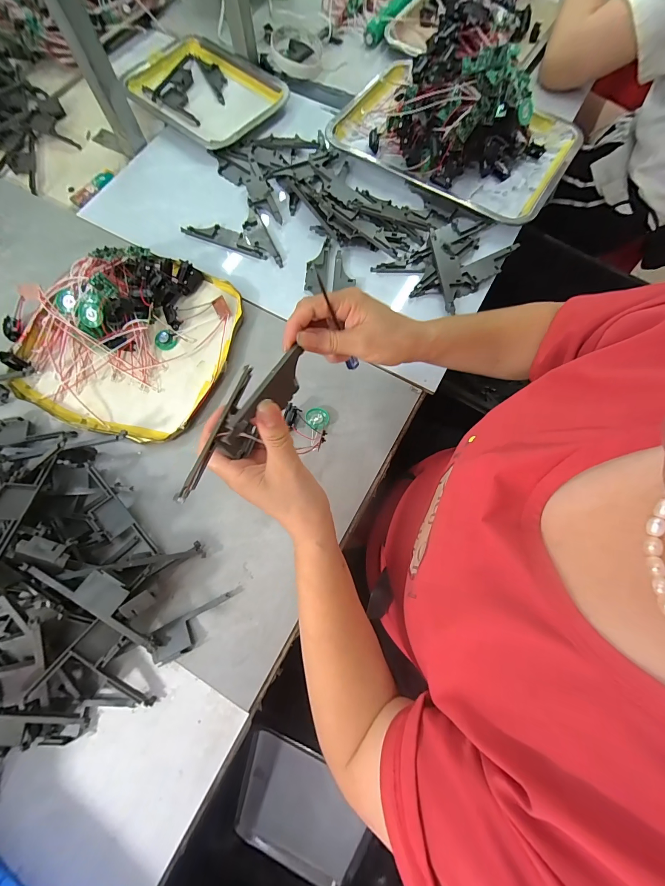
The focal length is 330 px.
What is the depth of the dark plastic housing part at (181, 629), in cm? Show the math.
Opposite edges: (153, 640), (242, 590)
True size ≈ 10.6 cm
Size in pixels = √((242 - 153)² + (640 - 590)²) = 102 px
Distance from the camera = focal length · true size / size in pixels = 330 · 10.6 / 102 = 34.3 cm
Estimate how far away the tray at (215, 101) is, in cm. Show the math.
Opposite edges: (148, 57), (259, 126)
True size ≈ 22.2 cm
Size in pixels = √((259 - 148)² + (126 - 57)²) = 131 px
Distance from the camera = focal length · true size / size in pixels = 330 · 22.2 / 131 = 55.9 cm
